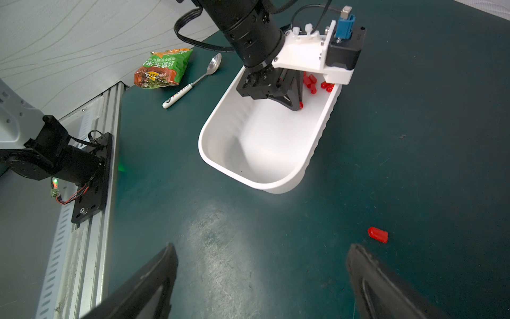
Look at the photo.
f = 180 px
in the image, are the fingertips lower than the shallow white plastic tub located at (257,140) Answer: Yes.
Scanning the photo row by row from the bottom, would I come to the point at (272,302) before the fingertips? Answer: Yes.
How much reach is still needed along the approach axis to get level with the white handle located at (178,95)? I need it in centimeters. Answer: 39.6 cm.
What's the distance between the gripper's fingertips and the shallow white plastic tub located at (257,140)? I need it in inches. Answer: 9.4 in.
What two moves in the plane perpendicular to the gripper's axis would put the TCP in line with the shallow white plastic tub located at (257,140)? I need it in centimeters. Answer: Left by 0.4 cm, down by 3.2 cm.
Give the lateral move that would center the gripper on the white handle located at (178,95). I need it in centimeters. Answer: Left by 20.4 cm.
